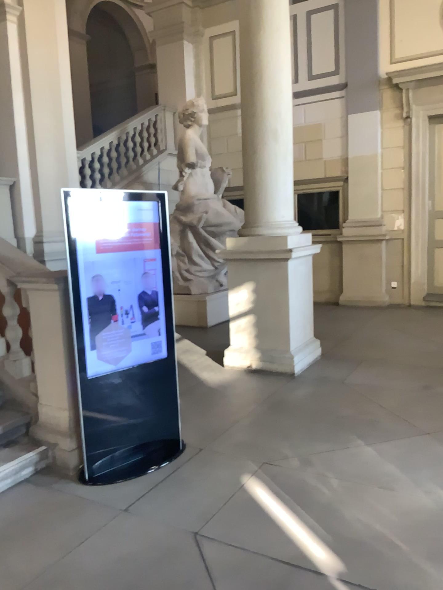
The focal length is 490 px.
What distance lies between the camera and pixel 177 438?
3.46 metres

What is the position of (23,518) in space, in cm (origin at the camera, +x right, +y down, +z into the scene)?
(-108, 126, 271)

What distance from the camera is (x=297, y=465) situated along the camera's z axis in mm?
3160

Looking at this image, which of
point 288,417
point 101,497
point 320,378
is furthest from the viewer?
point 320,378

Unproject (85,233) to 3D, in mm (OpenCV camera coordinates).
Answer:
(-848, -350, 3096)

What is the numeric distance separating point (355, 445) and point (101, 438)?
1.72 meters

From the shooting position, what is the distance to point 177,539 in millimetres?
2465

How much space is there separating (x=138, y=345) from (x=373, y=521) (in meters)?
1.77

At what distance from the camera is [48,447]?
3344 mm

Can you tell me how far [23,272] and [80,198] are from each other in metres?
0.71

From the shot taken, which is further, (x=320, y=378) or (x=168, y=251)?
(x=320, y=378)

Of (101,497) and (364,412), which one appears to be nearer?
(101,497)

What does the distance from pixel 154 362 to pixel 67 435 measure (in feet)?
2.47

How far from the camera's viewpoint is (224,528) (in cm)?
255

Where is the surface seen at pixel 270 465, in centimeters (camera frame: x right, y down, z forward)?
(32, 114, 318)

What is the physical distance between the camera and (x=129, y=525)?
2.60 meters

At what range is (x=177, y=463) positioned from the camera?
3275 mm

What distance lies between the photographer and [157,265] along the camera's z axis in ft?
11.1

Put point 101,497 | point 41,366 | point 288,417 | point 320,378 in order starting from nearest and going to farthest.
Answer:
point 101,497 < point 41,366 < point 288,417 < point 320,378

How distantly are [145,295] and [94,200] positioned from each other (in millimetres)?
704

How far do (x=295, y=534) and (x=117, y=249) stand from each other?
1.96 meters

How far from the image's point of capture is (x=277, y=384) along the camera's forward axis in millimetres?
4844
